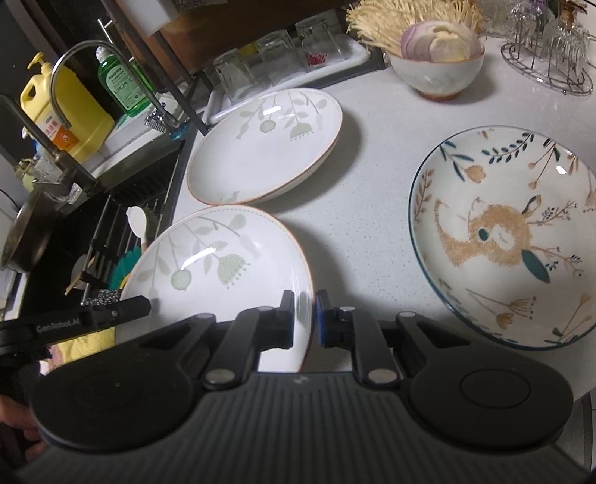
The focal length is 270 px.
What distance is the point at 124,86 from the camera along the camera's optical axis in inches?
18.06

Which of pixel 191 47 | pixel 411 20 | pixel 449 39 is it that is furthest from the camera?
pixel 191 47

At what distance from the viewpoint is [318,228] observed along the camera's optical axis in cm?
23.4

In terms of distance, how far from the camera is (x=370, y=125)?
10.89 inches

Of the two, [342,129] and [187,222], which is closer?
[187,222]

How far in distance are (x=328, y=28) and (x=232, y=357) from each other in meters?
0.436

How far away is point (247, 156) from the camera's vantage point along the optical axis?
320 millimetres

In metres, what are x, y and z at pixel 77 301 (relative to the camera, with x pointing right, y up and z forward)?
(-0.699, -0.198, 0.651)

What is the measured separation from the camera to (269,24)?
319mm

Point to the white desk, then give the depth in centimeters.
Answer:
(373,194), 23.1 centimeters

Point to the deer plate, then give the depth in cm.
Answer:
(507,238), 15.8 cm

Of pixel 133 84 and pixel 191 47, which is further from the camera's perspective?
pixel 133 84

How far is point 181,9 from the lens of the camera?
24.2cm

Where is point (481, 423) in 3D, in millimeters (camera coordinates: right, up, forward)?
(35, -36, 35)

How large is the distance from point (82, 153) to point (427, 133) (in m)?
0.742

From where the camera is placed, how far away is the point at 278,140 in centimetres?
31.0

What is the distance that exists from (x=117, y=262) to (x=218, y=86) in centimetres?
39.6

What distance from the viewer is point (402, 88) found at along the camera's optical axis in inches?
11.53

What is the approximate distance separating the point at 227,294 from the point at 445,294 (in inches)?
6.04
